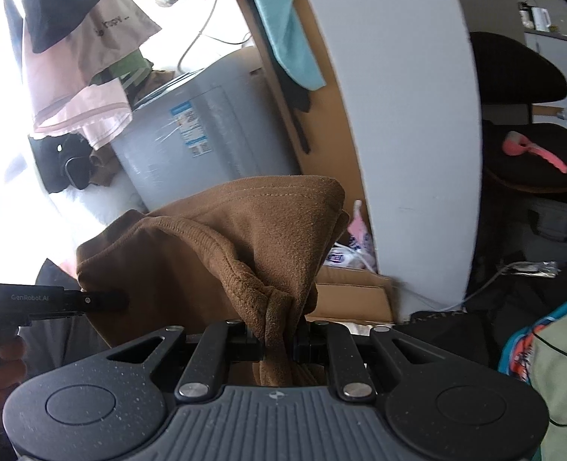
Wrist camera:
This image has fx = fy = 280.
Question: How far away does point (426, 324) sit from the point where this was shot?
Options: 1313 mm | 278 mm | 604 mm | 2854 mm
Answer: 604 mm

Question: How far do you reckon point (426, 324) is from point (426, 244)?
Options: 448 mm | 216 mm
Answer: 216 mm

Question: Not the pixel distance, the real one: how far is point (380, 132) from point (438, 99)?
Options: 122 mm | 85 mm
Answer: 122 mm

